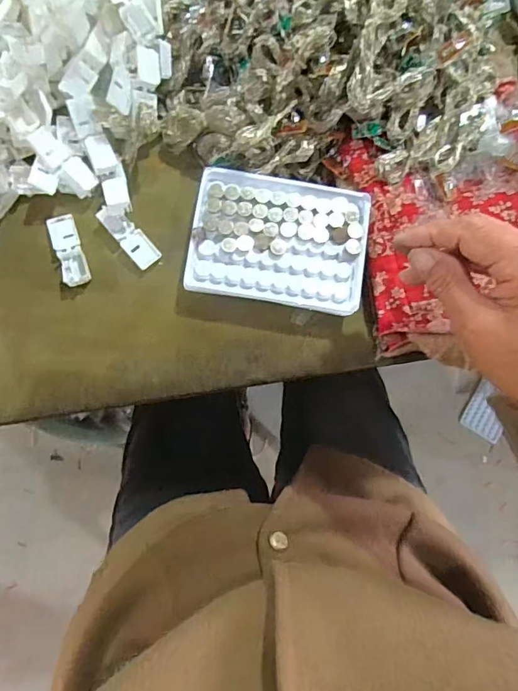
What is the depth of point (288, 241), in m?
0.34
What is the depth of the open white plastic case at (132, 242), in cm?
35.7
